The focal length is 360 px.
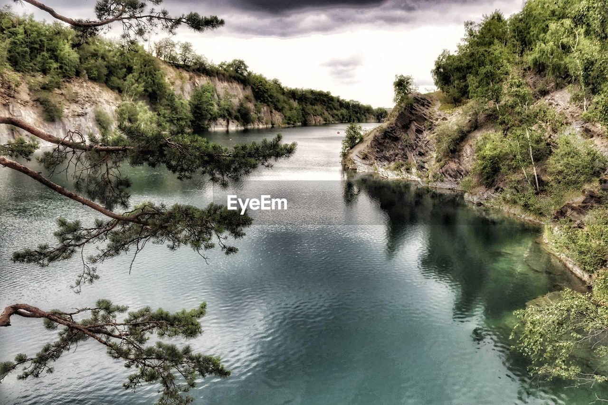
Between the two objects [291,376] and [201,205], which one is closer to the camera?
[291,376]

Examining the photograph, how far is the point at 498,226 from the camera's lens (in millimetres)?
39375

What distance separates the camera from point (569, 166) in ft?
104

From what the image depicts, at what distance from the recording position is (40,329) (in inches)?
773

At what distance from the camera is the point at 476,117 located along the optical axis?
53156 mm

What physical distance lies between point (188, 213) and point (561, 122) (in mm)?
43527

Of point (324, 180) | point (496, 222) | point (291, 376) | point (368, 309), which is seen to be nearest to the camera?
point (291, 376)

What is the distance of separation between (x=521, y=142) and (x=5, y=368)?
1867 inches

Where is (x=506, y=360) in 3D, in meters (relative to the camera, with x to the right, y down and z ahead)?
(10.45, 8.16, 18.33)

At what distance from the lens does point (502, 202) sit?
148 ft

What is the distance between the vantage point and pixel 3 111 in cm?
6812

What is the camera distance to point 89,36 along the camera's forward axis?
1311 cm

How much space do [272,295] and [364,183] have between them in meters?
40.3

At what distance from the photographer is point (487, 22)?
64.3m

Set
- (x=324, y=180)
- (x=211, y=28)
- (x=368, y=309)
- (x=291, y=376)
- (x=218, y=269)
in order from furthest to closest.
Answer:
(x=324, y=180) → (x=218, y=269) → (x=368, y=309) → (x=291, y=376) → (x=211, y=28)

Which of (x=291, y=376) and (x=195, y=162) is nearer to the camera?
(x=195, y=162)

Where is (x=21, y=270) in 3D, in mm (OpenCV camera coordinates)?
(-20793, 5028, 26109)

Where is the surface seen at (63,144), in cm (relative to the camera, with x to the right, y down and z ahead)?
(-716, -174, 1059)

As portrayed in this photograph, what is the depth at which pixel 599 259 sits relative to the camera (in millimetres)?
21531

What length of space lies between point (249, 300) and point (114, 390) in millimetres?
9378

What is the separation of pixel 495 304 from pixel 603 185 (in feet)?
44.9

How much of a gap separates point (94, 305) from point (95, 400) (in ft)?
29.2

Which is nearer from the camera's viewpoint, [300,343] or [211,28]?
[211,28]
